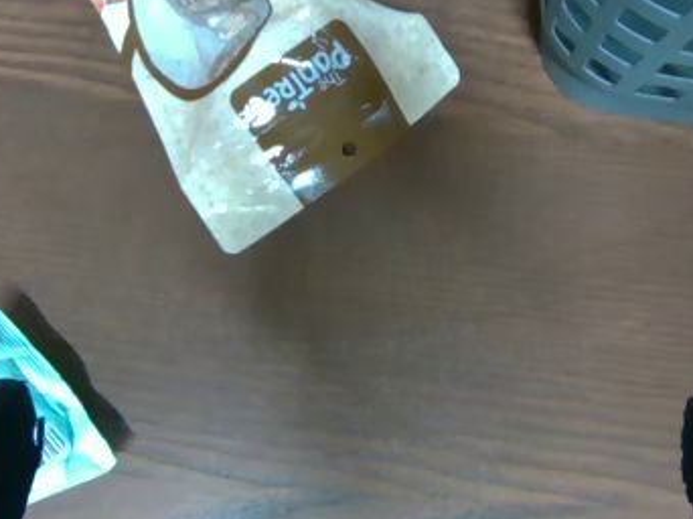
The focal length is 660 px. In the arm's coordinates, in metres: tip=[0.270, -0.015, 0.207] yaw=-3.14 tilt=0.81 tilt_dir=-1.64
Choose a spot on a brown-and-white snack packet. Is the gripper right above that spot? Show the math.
Brown-and-white snack packet: at (288, 73)
Where the gripper would land: (321, 426)
Offset right in the picture ~ -0.022 m
Offset up in the picture ~ 0.158 m
Picture right, in the arm's axes = (cos(yaw), sin(yaw)) = (cos(-3.14), sin(-3.14)) = (-1.000, -0.002)
Picture up, in the arm's axes = (-sin(yaw), cos(yaw)) = (0.002, -1.000)
Move = offset right * picture right + offset up * picture up = -0.022 * (-1.000, -0.002) + 0.158 * (0.002, -1.000) = (0.022, -0.158) m
New position = tip + move = (0.270, -0.015) + (0.022, -0.158) = (0.292, -0.173) m
Length of the move = sqrt(0.022**2 + (-0.158)**2) = 0.160 m
Lined up (within 0.02 m)? 0.160 >= 0.02, so no
